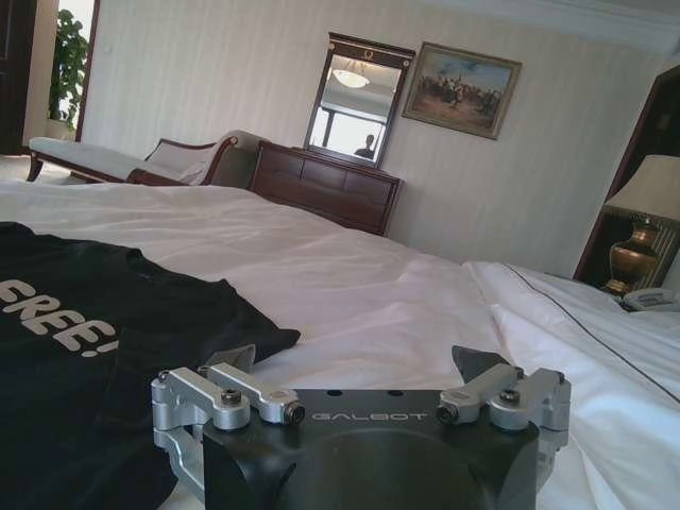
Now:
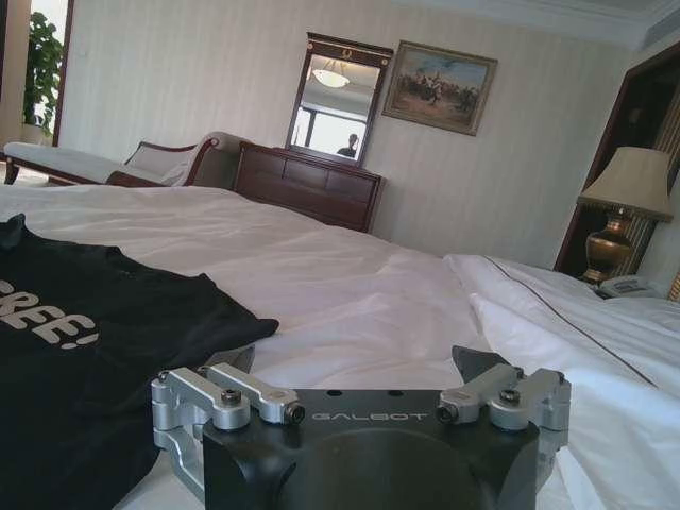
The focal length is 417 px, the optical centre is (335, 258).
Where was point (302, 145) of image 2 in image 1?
[319, 145]
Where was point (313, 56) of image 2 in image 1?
[334, 57]
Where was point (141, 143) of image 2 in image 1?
[162, 141]
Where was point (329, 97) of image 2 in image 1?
[349, 97]
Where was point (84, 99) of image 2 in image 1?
[107, 95]
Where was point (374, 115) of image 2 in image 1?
[394, 116]
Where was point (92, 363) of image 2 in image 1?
[113, 374]
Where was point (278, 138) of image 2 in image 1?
[297, 138]
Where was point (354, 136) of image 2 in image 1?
[371, 137]
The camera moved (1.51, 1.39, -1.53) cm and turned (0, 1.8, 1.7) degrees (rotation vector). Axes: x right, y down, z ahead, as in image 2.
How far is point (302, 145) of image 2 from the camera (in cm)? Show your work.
In image 1: (319, 145)
Lens distortion: small
With the camera's turn undone = (319, 145) rotated by (0, -1.8, -1.7) degrees = (303, 146)
Shift in x = 303 - 302 = 1 px, too small to triangulate
Estimated depth ≈ 368.5 cm
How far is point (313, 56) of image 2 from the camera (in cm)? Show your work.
In image 1: (334, 57)
Lens distortion: small
With the camera's turn undone = (334, 57) rotated by (0, -1.8, -1.7) degrees = (315, 57)
Shift in x = 315 - 313 = 2 px, too small to triangulate
Estimated depth ≈ 353.5 cm
